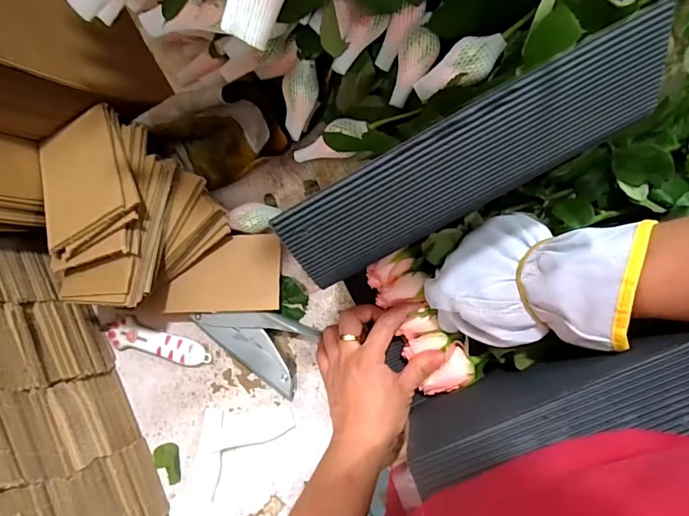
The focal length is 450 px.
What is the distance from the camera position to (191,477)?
18.66 inches

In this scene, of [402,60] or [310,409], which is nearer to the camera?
[402,60]

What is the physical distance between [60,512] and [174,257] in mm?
232

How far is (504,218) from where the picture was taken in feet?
1.19

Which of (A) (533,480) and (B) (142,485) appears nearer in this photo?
(A) (533,480)

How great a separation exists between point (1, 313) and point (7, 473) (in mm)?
139

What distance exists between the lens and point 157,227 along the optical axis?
42.9 cm

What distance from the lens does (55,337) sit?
17.36 inches

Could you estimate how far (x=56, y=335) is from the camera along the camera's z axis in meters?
0.44

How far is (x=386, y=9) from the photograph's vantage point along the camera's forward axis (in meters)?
0.34

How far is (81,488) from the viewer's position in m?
0.39

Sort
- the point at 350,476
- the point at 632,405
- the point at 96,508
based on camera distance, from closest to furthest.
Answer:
the point at 632,405
the point at 350,476
the point at 96,508

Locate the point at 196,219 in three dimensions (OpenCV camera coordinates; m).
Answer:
(-0.147, -0.039, 0.448)

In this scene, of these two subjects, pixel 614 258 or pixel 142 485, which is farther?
pixel 142 485

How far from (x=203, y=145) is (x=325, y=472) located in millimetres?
352

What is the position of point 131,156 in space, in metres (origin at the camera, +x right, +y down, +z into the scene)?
(-0.207, -0.099, 0.434)

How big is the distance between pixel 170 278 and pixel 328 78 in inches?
10.06

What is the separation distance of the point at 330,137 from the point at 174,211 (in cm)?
18.2

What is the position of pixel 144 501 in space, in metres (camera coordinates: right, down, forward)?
(-0.197, 0.241, 0.443)

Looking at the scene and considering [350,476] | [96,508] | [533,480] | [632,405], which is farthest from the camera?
[96,508]

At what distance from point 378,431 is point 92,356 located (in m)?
0.31

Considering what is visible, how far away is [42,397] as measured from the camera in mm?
393

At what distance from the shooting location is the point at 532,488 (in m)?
0.19
